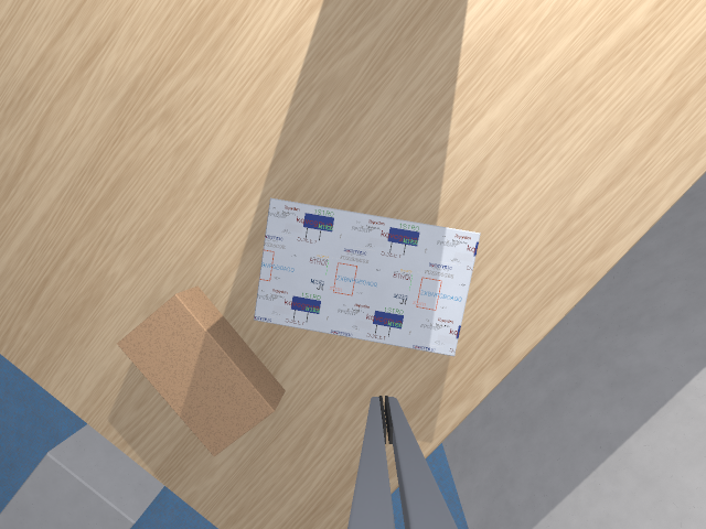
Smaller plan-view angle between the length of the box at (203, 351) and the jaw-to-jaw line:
51 deg
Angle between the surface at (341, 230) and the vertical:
90 deg
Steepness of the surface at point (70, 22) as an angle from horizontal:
0 deg
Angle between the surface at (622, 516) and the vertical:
0 deg
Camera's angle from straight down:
8 deg
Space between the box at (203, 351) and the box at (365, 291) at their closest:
0.037 m
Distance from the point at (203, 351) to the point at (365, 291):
0.140 m
